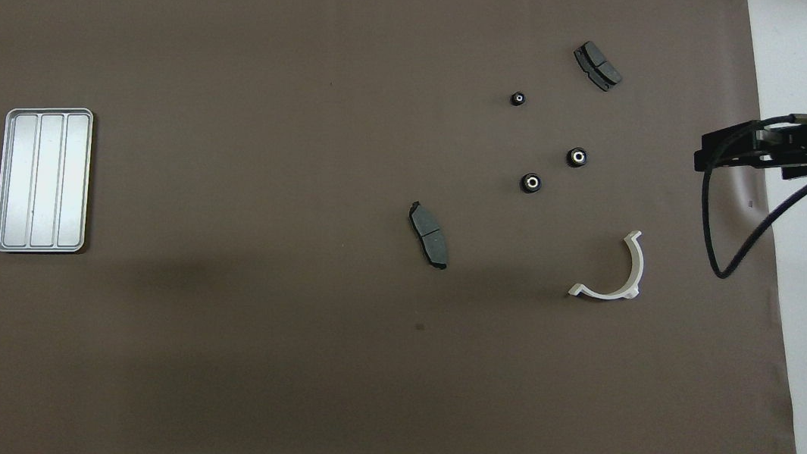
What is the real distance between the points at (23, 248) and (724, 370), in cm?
116.2
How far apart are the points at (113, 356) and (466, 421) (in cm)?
57.4
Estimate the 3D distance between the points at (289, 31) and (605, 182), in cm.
60.5
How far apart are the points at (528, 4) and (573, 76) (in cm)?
15.1
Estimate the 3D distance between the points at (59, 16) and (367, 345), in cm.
78.4
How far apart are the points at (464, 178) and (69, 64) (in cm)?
70.8
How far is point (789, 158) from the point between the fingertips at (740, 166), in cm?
8.9
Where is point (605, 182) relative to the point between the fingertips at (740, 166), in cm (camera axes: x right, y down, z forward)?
3.8, 1.7, 34.0
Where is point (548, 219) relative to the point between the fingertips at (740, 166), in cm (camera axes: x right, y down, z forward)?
-5.9, 8.0, 33.5
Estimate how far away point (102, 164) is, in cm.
87.4
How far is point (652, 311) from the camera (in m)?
0.854
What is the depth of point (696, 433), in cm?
82.8
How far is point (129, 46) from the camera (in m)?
0.904
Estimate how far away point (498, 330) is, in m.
0.852
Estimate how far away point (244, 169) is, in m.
0.884
